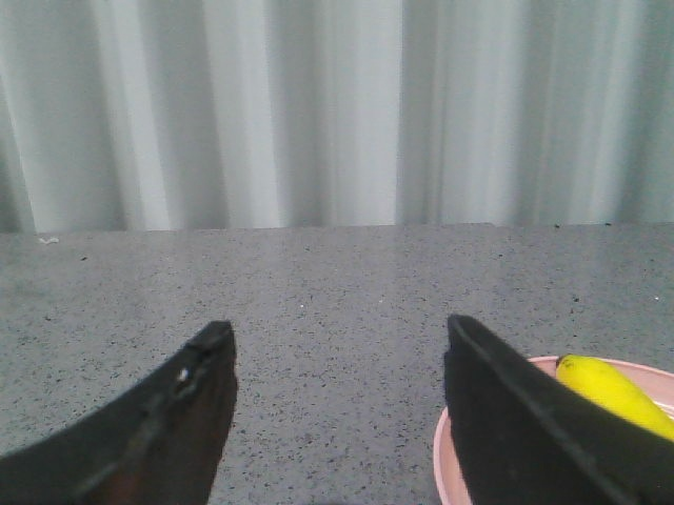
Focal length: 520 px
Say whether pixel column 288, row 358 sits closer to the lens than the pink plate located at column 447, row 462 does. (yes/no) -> No
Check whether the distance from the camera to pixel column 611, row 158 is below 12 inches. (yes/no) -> No
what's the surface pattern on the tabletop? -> fine dark and light speckles
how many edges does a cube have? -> A cube has 12 edges.
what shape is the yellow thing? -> It's elongated with a rounded end, though part of it is cut off by the frame.
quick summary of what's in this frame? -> Two dark, blurry gripper fingers over a speckled grey surface, with a yellow object in a pink dish at the lower right and a pale curtain-like backdrop behind.
